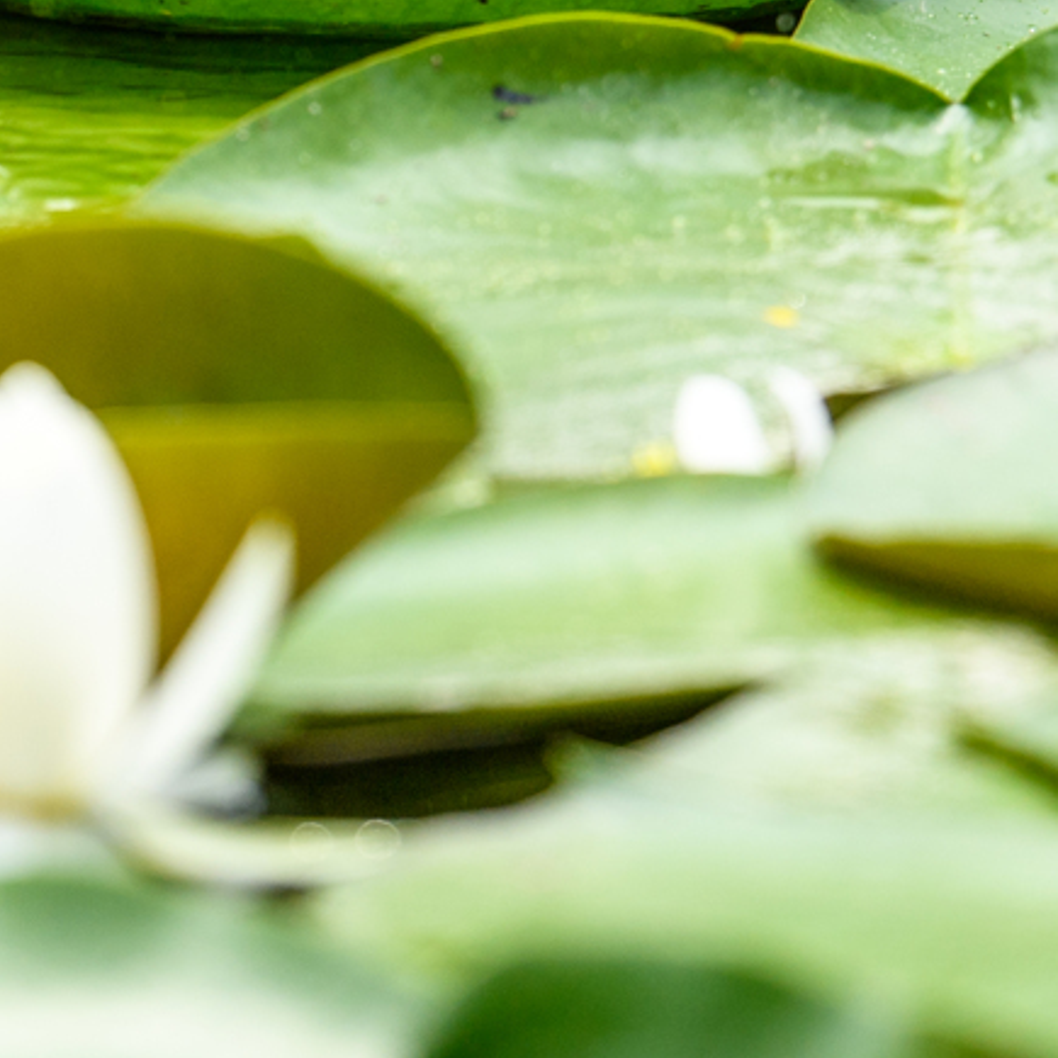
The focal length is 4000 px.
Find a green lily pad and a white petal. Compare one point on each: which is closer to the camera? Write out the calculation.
Green lily pad: pixel (152, 363), depth ≈ 43.9 cm
White petal: pixel (18, 594), depth ≈ 38.7 cm
Comparison: 38.7 < 43.9
Answer: white petal
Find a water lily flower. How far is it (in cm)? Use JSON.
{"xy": [1, 611], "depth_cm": 38.6}
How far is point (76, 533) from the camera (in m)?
0.389
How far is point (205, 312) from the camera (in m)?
0.437
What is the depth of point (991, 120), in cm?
52.6
